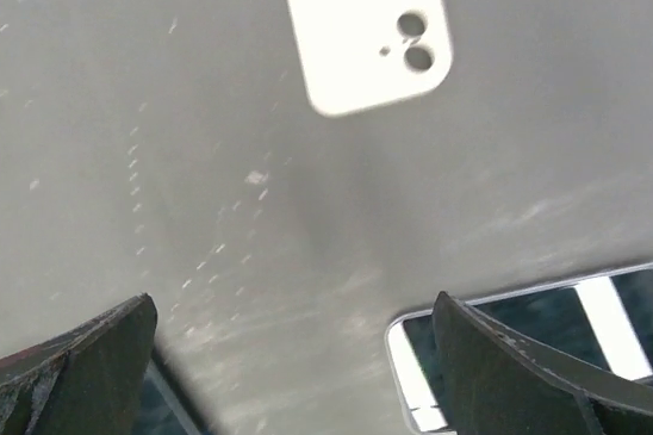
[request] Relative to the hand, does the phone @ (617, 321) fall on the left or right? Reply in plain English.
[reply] With respect to the fingers, the phone @ (617, 321) is located on the right.
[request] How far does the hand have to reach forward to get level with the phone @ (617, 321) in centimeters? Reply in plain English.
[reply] In the pointing direction, the distance still to close between the jaws and the phone @ (617, 321) is 3.9 cm.
